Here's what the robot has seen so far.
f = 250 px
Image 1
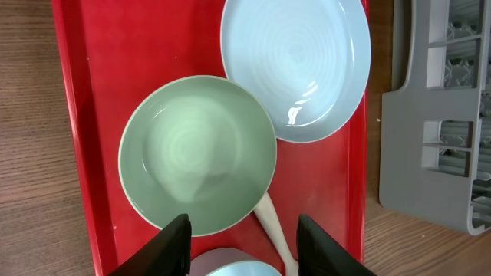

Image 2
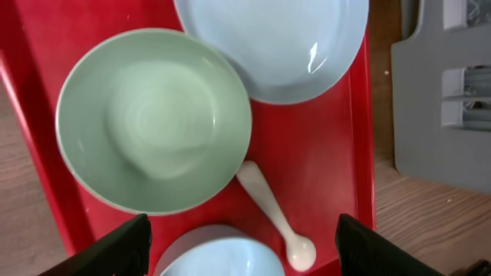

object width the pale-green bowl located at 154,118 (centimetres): 11.8
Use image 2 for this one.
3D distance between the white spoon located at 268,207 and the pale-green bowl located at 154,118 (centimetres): 13.5
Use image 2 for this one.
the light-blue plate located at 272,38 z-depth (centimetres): 22.6
